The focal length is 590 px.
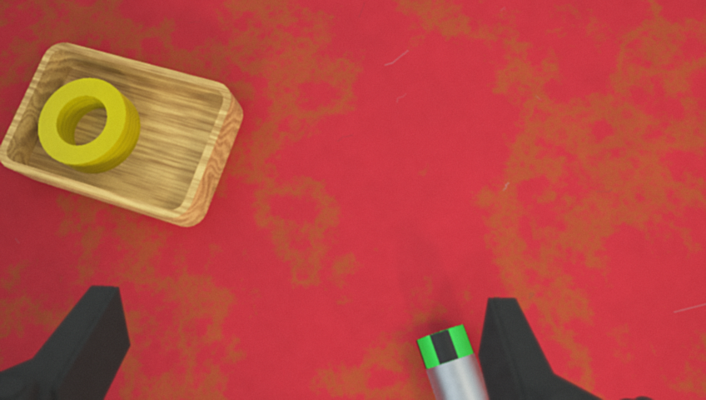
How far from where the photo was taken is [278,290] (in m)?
0.331

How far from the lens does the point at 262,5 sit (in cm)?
38.0

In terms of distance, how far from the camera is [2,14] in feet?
1.317

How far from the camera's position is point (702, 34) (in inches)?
13.41

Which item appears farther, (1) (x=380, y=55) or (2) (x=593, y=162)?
(1) (x=380, y=55)

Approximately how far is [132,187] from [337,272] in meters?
0.136

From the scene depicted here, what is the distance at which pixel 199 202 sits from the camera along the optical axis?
0.335m

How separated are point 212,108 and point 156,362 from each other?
6.01 inches

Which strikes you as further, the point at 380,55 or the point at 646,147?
the point at 380,55

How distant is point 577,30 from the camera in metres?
0.350

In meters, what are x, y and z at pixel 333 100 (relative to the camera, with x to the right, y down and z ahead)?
(-0.012, -0.061, 0.357)

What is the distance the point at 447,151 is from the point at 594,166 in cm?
8.2

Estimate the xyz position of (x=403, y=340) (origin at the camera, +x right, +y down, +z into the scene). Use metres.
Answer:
(0.027, 0.076, 0.316)

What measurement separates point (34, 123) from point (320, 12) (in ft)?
0.627

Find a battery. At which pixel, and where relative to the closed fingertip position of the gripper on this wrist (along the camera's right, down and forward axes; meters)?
(452, 365), offset (0.060, 0.052, 0.146)

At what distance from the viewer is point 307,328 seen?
32.4 cm

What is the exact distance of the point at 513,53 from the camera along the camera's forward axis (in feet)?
1.152

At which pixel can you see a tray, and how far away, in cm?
(160, 144), 35.9 cm
